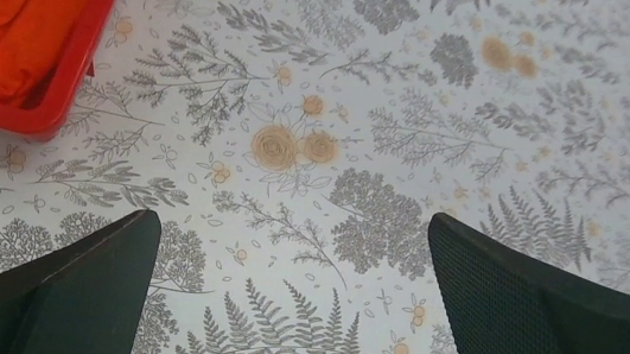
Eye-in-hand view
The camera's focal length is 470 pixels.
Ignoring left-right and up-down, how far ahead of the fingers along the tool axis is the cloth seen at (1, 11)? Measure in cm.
About 19.0 cm.
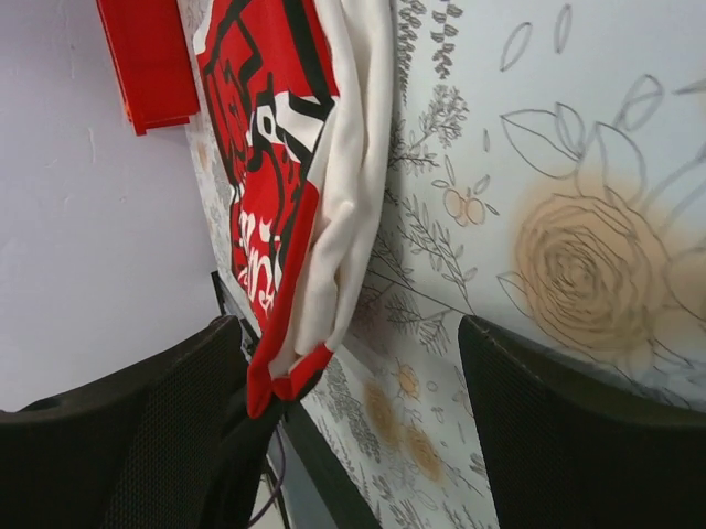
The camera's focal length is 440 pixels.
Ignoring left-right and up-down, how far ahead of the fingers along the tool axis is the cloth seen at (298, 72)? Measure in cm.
About 7.6 cm.
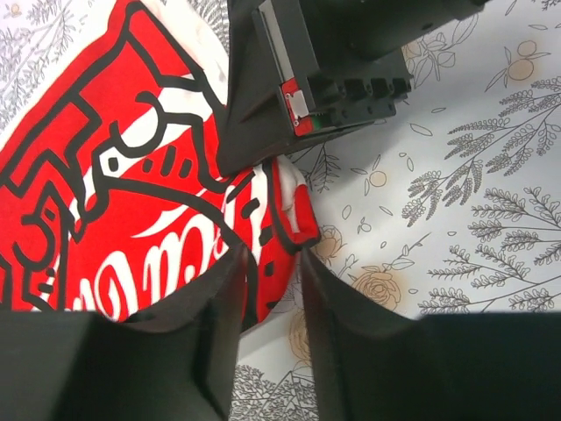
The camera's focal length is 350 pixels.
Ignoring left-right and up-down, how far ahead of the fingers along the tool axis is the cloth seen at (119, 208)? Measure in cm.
About 5.8 cm.
